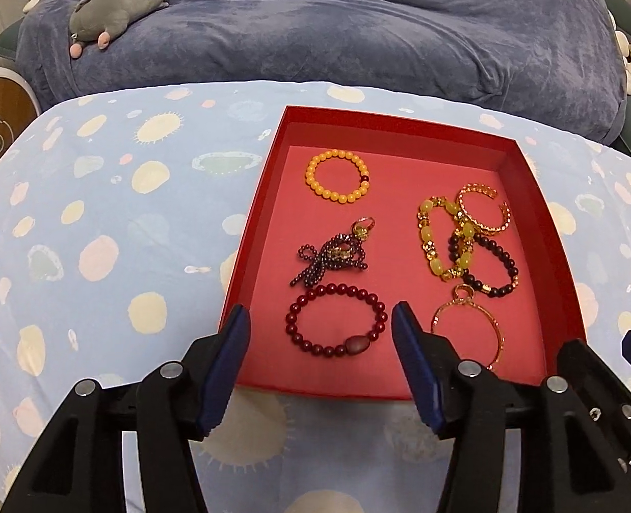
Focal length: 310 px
The surface at [444, 21] further away than the surface at [313, 208]?

Yes

The gold cuff at [484, 209] further away than the red tray at [535, 235]?

Yes

The surface at [331, 130] further away than the purple bow charm at [332, 255]?

Yes

The light blue cloth at [115, 227] further away than the surface at [250, 478]?

Yes

The surface at [162, 338] further away than the surface at [453, 404]?

Yes

Estimate the camera's range to the surface at [425, 380]. Measure in centimeters.

8cm

